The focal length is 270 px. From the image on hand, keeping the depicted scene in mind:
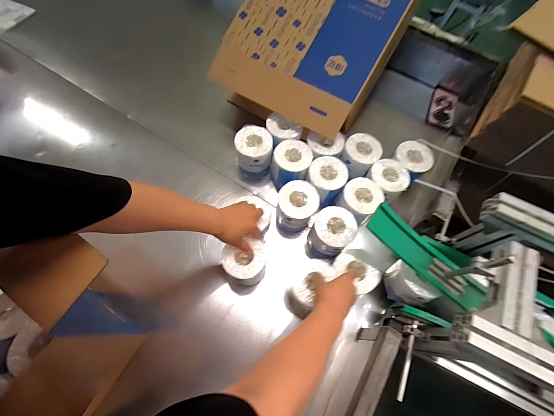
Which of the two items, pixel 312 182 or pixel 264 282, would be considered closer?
pixel 312 182

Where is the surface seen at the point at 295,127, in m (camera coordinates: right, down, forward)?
(0.050, -0.218, 0.734)

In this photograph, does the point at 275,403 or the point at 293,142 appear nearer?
the point at 275,403

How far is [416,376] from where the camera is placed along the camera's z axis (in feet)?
3.813

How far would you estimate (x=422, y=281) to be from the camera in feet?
1.808

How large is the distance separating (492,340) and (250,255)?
0.433 metres

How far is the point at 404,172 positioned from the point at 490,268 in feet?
1.104

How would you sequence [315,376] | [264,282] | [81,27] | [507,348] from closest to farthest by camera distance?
1. [315,376]
2. [507,348]
3. [264,282]
4. [81,27]

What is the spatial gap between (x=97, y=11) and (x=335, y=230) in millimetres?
1463

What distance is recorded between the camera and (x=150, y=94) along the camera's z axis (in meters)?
1.211

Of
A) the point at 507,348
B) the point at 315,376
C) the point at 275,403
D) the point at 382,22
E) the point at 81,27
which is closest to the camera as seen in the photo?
the point at 275,403

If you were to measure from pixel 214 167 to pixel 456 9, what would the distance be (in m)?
2.060

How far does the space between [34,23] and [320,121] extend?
1.292 m

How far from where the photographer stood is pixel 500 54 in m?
0.867

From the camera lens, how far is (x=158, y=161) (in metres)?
0.876

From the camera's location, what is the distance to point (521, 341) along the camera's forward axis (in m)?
0.374

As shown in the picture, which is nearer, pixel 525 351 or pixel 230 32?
pixel 525 351

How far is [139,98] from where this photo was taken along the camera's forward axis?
1210 mm

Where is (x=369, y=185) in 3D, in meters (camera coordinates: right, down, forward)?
(0.233, -0.057, 0.681)

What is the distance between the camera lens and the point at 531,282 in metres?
0.413

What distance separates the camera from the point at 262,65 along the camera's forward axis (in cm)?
72.6

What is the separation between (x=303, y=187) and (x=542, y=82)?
19.12 inches

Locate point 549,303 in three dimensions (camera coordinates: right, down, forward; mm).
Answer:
(557, 196, 552)
